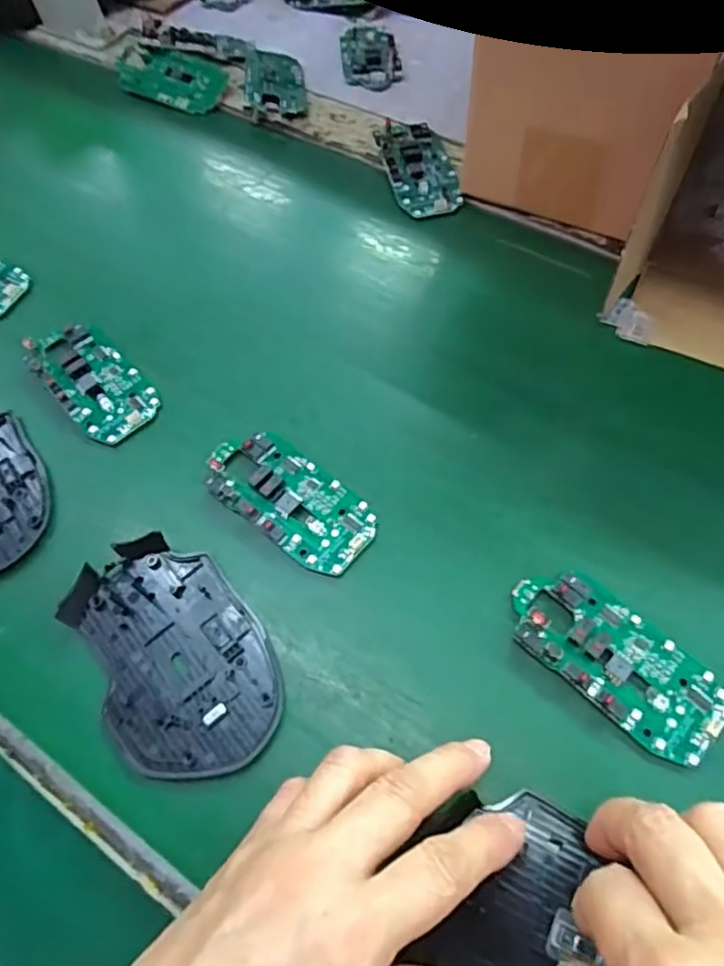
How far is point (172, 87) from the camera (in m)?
0.49
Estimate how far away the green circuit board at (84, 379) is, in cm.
36.6
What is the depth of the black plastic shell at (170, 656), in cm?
28.4
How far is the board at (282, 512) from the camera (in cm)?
31.8
